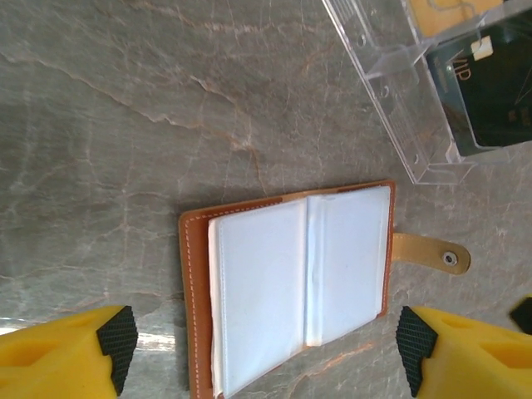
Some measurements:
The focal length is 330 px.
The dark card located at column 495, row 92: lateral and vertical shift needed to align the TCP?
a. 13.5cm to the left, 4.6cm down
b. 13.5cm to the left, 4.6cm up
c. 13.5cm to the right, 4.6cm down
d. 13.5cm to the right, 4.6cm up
d
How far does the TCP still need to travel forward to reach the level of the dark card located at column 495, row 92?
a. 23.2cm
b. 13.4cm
b
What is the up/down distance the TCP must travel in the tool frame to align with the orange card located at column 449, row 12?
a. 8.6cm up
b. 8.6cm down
a
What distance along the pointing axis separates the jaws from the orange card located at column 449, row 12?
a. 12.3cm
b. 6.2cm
a
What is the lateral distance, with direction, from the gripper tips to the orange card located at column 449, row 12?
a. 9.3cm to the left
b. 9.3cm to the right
b
